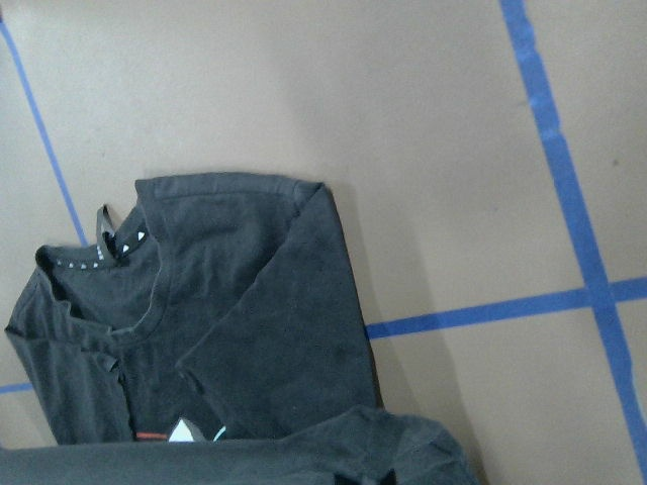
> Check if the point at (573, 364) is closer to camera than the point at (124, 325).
yes
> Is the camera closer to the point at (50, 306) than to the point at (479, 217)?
no
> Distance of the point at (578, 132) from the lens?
20.8 centimeters
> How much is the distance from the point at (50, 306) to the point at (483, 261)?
43.7 centimeters
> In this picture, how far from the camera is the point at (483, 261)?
24.3 centimeters
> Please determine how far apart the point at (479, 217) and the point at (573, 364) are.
8.5 centimeters
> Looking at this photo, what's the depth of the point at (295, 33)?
27.2 centimeters
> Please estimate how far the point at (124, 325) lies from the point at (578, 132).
38.6 centimeters
